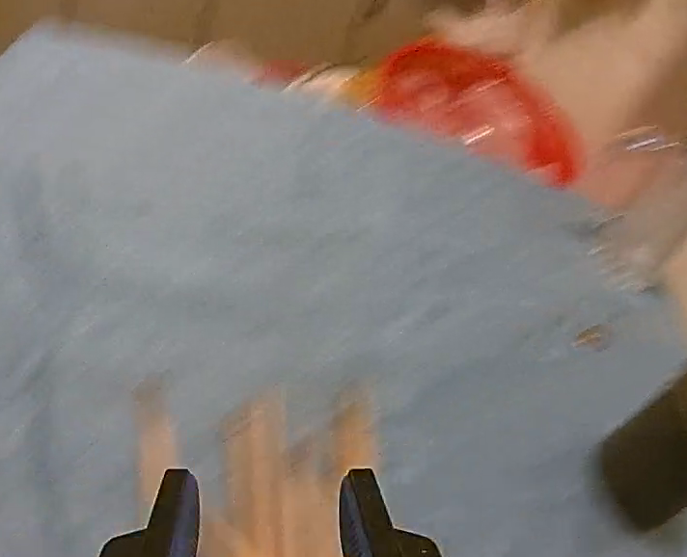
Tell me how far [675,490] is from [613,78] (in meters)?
0.81

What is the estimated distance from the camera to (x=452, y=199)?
49.7cm

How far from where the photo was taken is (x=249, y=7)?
1300 millimetres

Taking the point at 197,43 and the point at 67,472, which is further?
the point at 197,43

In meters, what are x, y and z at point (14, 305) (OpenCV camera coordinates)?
(-0.161, 0.011, 0.259)

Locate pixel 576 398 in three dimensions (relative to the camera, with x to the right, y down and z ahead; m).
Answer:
(0.164, 0.079, 0.383)

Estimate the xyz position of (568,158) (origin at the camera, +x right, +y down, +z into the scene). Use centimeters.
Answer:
(34.8, -18.7, 85.1)

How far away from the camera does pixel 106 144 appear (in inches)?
14.71

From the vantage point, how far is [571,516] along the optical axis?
307mm

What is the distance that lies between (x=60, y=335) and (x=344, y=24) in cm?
127.1

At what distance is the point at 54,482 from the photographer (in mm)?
209

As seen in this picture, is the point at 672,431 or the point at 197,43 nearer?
the point at 672,431

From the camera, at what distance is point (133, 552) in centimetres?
8.1

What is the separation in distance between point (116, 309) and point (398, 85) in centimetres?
59.7

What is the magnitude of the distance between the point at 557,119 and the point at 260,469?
2.680ft

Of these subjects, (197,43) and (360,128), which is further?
(197,43)

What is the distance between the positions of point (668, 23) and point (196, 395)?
2.952ft

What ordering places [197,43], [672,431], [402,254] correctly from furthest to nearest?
[197,43]
[402,254]
[672,431]

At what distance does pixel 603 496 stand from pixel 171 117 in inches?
15.76

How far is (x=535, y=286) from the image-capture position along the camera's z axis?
457 mm

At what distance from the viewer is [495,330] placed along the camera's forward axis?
395mm

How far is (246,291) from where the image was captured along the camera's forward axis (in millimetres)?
327

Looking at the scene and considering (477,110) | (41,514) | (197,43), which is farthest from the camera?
(197,43)
